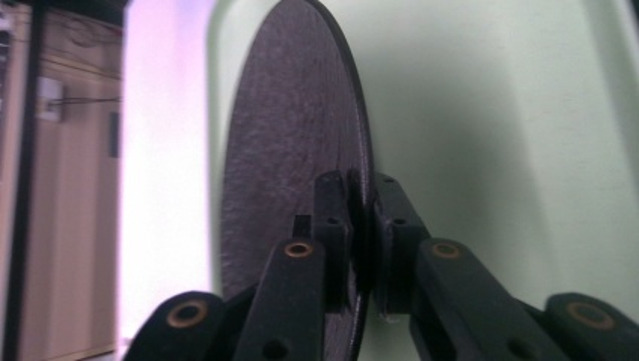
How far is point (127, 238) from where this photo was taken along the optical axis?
1.565 feet

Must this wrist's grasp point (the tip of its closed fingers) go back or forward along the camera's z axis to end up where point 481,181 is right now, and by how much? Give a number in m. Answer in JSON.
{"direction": "forward", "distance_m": 0.020}

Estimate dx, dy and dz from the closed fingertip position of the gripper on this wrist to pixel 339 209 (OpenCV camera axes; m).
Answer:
(-0.005, 0.000, -0.030)

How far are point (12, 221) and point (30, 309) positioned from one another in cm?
39.4

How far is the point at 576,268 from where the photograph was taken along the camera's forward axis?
0.110m

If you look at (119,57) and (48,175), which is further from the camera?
(119,57)

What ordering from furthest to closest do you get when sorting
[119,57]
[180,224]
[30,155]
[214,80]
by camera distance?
[119,57], [30,155], [180,224], [214,80]

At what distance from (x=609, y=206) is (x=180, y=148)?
1.190 feet

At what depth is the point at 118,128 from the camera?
153.3 cm

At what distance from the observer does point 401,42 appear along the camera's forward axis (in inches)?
6.49

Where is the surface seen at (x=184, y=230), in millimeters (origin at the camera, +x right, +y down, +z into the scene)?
(-140, 52, 338)

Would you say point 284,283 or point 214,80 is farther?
point 214,80

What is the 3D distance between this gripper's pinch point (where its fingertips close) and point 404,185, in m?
0.055

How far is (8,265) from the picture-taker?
0.975m

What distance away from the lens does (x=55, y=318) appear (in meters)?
1.228

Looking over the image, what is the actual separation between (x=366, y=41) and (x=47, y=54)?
5.719 ft

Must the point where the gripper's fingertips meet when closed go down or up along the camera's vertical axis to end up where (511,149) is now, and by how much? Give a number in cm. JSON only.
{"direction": "up", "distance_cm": 2.0}

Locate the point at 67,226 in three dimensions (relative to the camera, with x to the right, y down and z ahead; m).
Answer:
(-1.030, 0.186, 1.321)

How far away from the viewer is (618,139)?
105mm

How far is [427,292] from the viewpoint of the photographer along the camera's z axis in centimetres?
6.5

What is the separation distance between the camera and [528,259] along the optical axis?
0.395 feet

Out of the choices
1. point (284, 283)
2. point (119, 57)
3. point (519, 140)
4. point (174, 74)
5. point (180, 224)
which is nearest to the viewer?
point (284, 283)

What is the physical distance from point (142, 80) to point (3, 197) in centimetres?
102.8

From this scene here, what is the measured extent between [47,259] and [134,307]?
45.90 inches

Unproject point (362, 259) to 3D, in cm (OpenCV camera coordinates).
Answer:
(1.1, 2.0, 8.4)

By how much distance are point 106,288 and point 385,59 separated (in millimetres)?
1604

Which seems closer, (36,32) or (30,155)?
(30,155)
